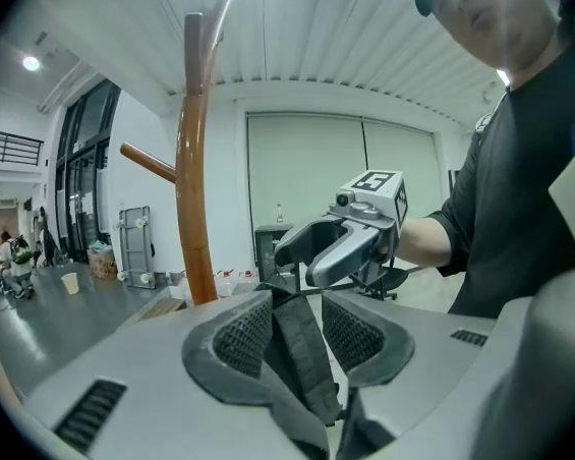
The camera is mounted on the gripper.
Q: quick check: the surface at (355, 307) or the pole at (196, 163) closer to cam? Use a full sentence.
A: Checking the surface at (355, 307) against the pole at (196, 163), the one with less depth is the surface at (355, 307).
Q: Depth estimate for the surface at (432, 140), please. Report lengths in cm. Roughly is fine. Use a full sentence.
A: The camera is separated from the surface at (432, 140) by 203 cm.
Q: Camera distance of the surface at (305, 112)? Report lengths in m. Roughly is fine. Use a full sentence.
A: The distance between the lens and the surface at (305, 112) is 1.87 m.
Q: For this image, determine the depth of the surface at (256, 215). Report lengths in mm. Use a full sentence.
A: The camera is separated from the surface at (256, 215) by 2063 mm.
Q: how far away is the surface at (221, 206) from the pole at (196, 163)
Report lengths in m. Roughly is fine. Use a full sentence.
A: The surface at (221, 206) lies at a distance from the pole at (196, 163) of about 1.88 m.
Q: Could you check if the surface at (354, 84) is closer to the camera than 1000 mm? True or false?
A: False
